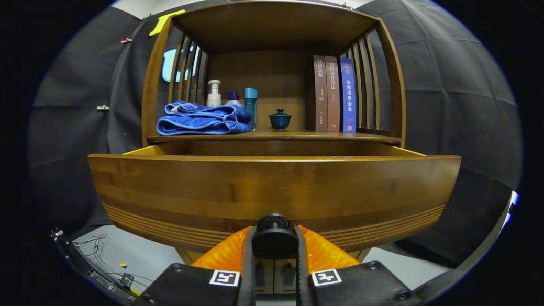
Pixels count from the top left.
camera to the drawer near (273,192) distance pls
about 14.0 cm

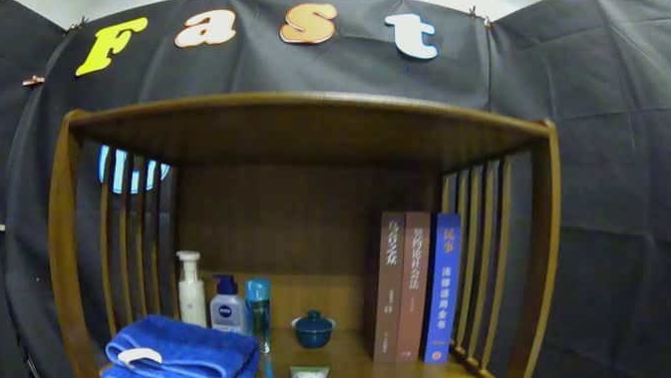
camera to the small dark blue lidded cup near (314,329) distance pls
about 47.9 cm

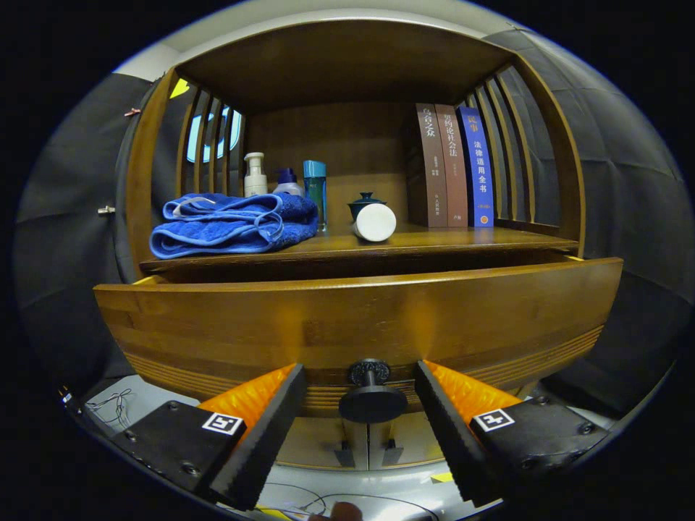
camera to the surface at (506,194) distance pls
about 34.2 cm

